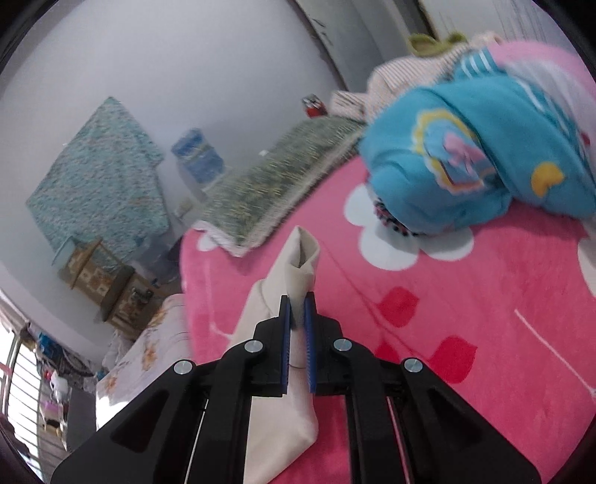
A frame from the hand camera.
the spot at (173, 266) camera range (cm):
160.5
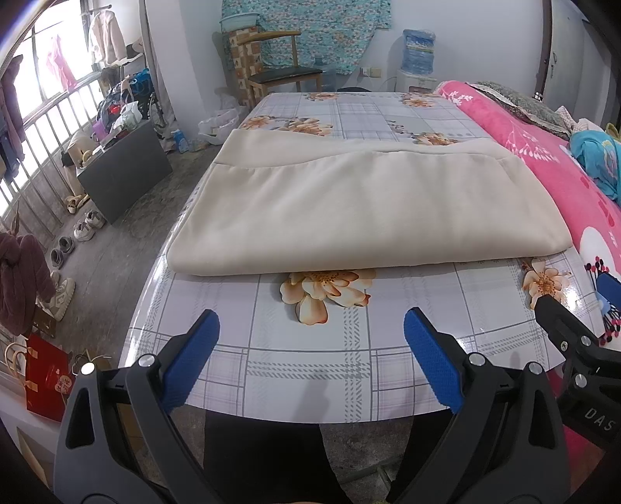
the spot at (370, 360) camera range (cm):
17.0
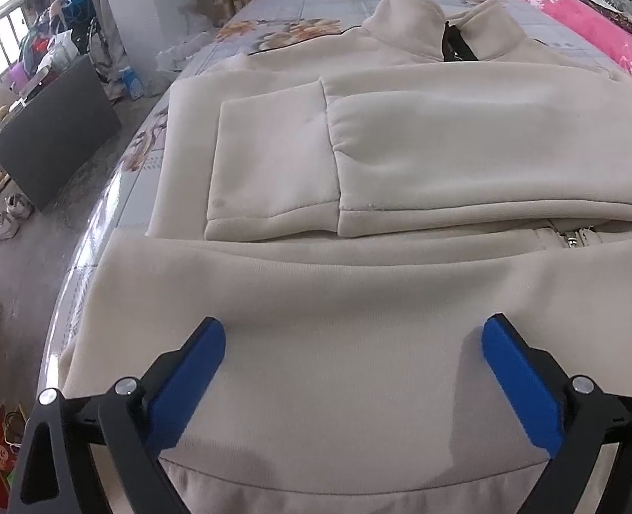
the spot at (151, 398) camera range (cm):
6.7
